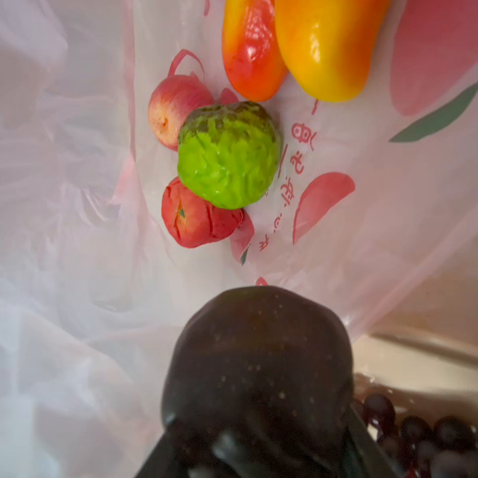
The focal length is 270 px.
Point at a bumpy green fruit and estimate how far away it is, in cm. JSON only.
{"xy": [229, 140], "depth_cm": 18.0}
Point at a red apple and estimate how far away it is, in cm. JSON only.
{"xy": [181, 93], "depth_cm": 23.3}
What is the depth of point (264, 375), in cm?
6.8
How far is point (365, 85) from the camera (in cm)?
14.3
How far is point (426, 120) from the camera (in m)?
0.127
